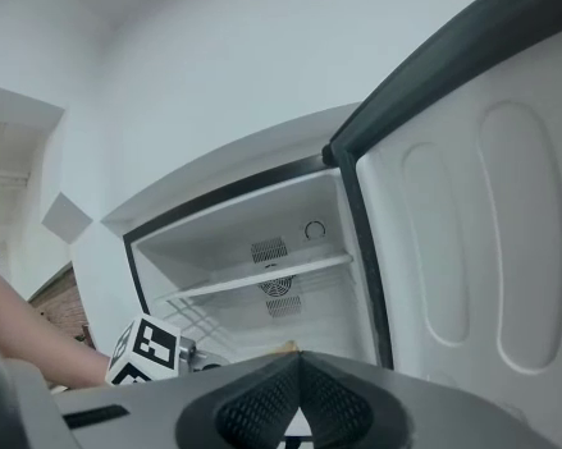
What's the camera depth reading for pixel x=297, y=306? In mm, please.
=> 447 mm.
which of pixel x=247, y=214 and pixel x=403, y=168 does the camera see from farther away
=> Pixel x=247, y=214.
Can you estimate how far pixel x=323, y=306 is from pixel x=279, y=415? In mm, please.
=> 396 mm.
